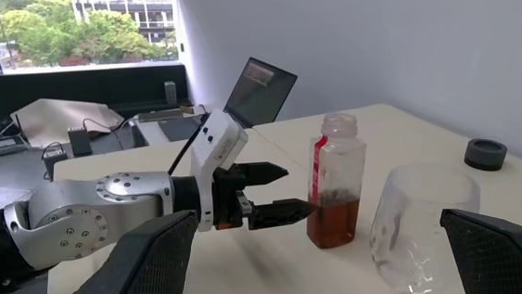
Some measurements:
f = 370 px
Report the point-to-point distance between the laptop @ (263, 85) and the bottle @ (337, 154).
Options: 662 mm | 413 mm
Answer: 662 mm
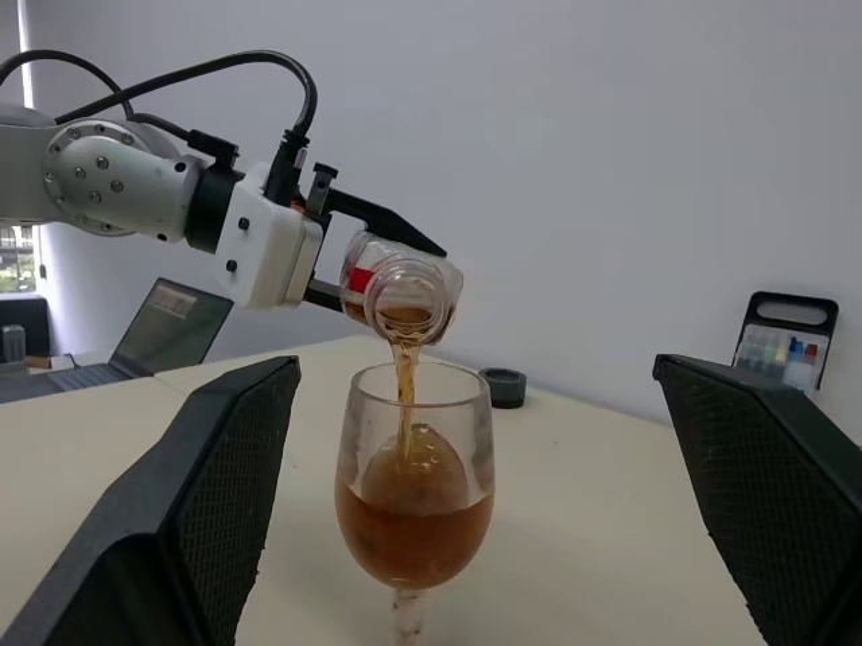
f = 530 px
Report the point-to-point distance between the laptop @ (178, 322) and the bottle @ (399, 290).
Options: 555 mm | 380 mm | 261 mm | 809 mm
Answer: 809 mm
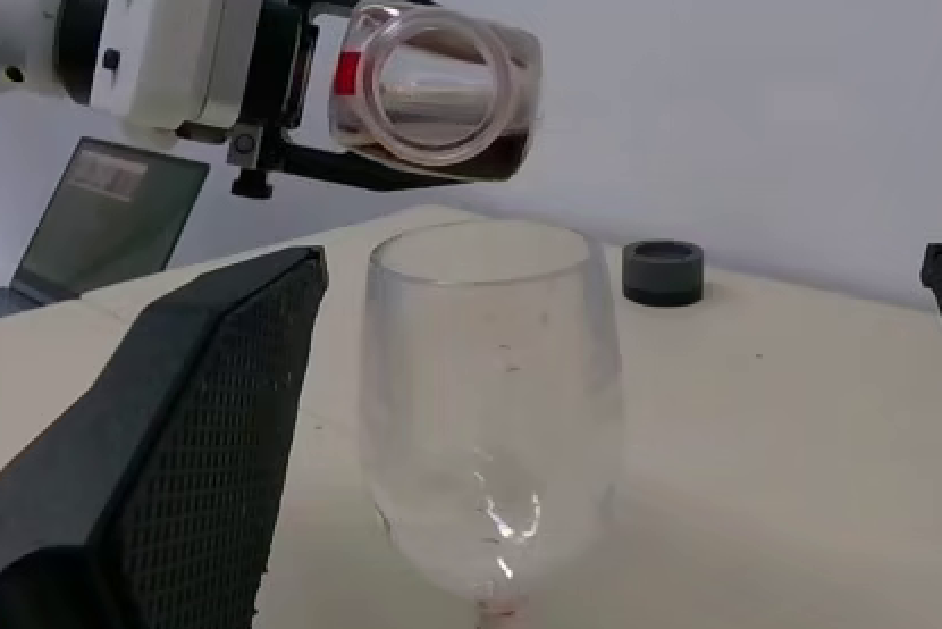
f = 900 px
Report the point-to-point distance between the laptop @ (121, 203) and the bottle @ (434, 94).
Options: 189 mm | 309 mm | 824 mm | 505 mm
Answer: 824 mm
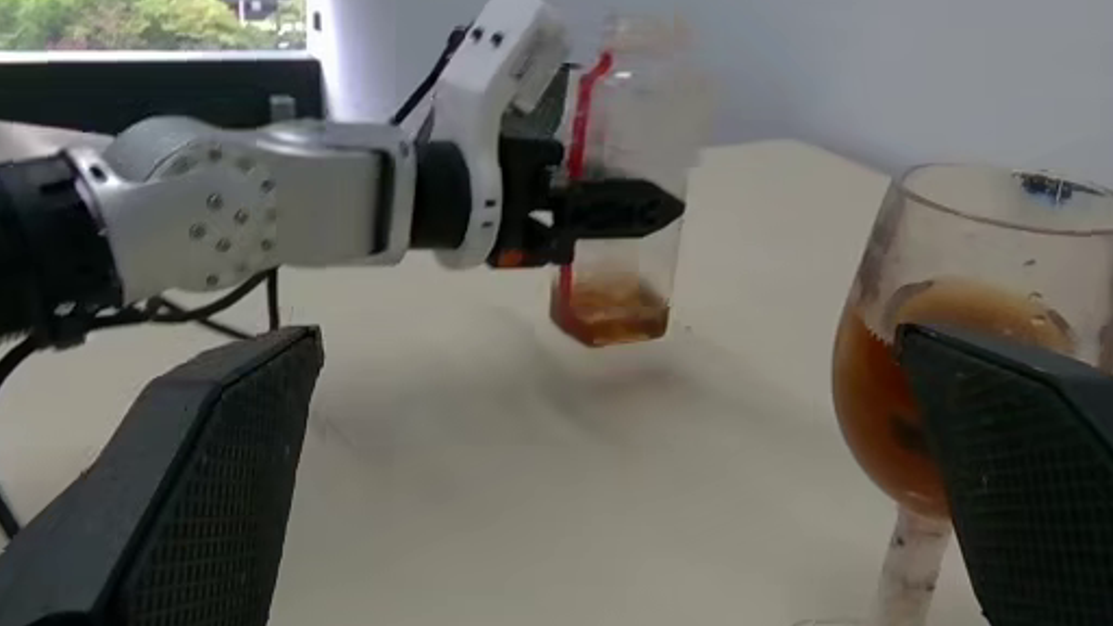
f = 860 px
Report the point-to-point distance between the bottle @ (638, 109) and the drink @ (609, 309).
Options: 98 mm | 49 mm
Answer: 98 mm
